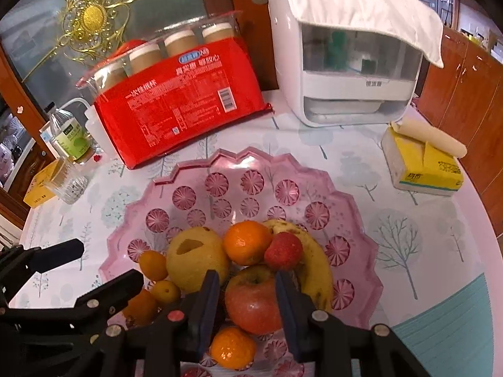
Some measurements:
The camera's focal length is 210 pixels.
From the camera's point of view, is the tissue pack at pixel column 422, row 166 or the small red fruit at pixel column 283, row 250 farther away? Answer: the tissue pack
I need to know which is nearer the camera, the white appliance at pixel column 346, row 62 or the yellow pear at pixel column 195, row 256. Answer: The yellow pear sits closer.
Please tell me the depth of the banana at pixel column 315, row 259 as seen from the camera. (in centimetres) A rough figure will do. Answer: About 18 centimetres.
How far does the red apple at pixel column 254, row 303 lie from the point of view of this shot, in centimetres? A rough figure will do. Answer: Looks like 17 centimetres.
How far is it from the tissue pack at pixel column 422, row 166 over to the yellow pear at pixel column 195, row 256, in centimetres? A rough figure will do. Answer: About 32 centimetres apart.
